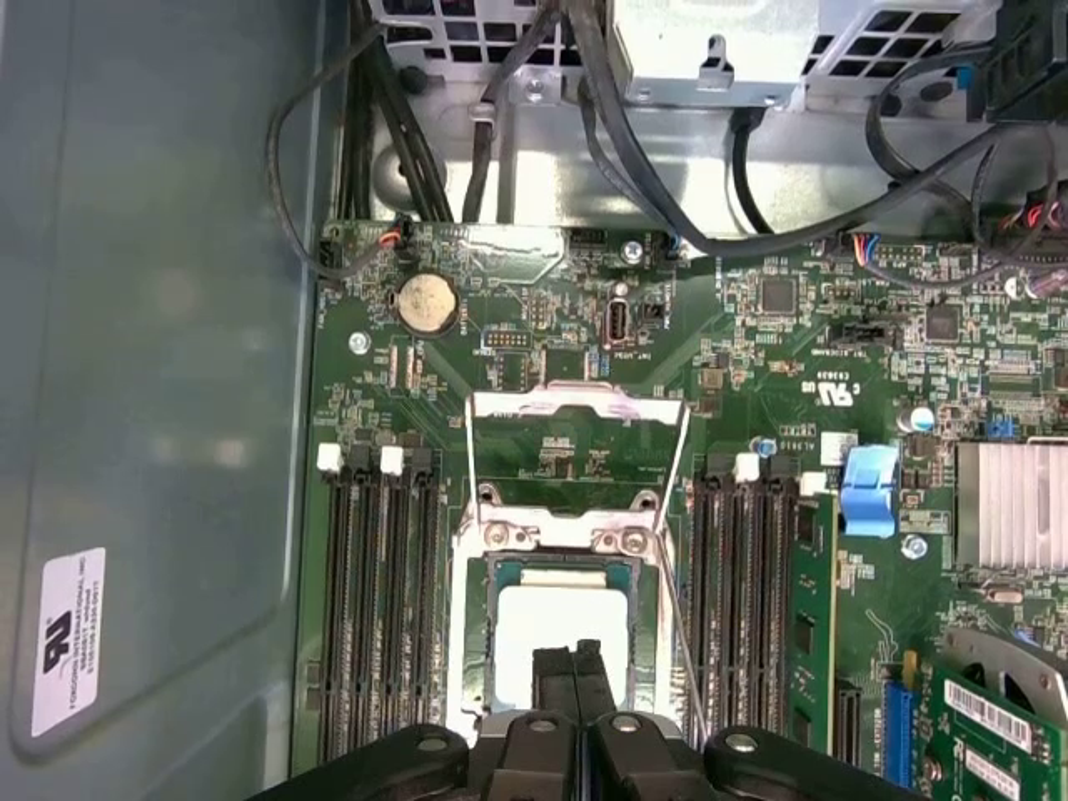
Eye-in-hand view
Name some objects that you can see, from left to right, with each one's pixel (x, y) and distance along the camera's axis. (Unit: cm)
1. black memory slot: [336, 713]; 22.2 cm
2. black memory slot: [366, 494]; 22.4 cm
3. black cable: [369, 35]; 22.3 cm
4. black memory slot: [394, 511]; 22.5 cm
5. black cable: [418, 164]; 24.6 cm
6. black memory slot: [423, 513]; 22.4 cm
7. metal CPU socket bracket: [486, 524]; 22.3 cm
8. black cable: [509, 64]; 23.6 cm
9. black cable: [601, 161]; 17.7 cm
10. black cable: [643, 176]; 18.3 cm
11. black cable: [743, 122]; 24.3 cm
12. green expansion card: [771, 491]; 21.7 cm
13. blue slot connector: [868, 488]; 22.4 cm
14. black cable: [883, 152]; 22.1 cm
15. blue slot connector: [898, 701]; 21.6 cm
16. silver heatsink: [1013, 498]; 21.6 cm

